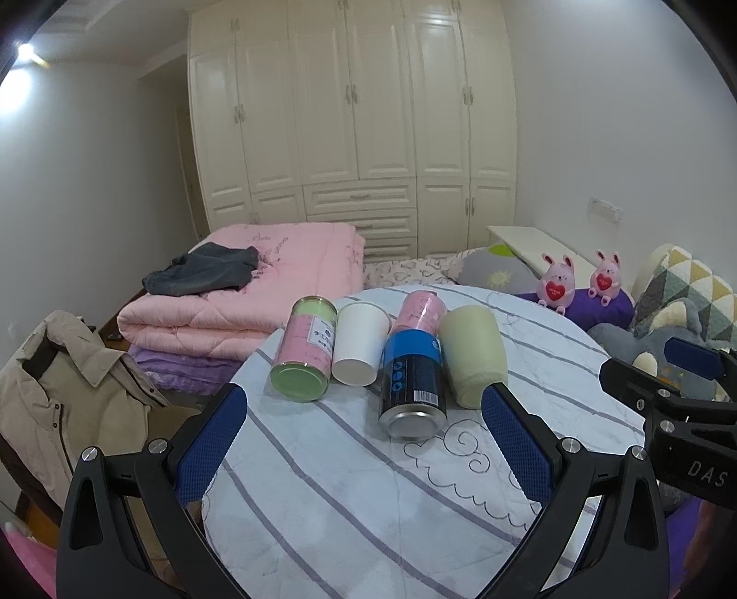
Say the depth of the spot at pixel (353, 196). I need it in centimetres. 189 cm.
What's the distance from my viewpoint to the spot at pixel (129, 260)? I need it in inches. 83 in or so.
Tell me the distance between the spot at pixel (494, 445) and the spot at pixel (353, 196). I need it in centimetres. 189 cm or so.
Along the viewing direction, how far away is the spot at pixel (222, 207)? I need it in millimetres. Roughly 1891 mm from the viewpoint.
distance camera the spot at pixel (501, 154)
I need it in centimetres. That's 169 cm.
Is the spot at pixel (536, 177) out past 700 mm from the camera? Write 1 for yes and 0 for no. 1
